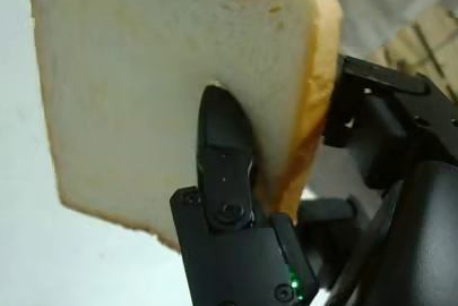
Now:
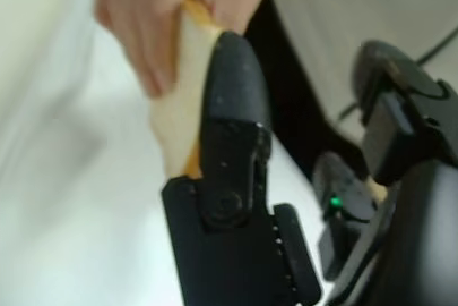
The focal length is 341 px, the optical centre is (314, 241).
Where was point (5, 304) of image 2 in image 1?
out of view
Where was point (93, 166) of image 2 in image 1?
out of view
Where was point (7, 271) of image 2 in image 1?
out of view
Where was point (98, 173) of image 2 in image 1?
out of view
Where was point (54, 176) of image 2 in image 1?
out of view
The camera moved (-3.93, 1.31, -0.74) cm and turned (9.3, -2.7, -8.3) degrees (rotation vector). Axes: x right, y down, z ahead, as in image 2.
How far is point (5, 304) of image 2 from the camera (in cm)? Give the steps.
In image 1: out of view, so can't triangulate
Depth ≈ 19.7 cm
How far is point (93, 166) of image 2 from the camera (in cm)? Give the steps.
In image 1: out of view, so can't triangulate
Depth ≈ 25.8 cm
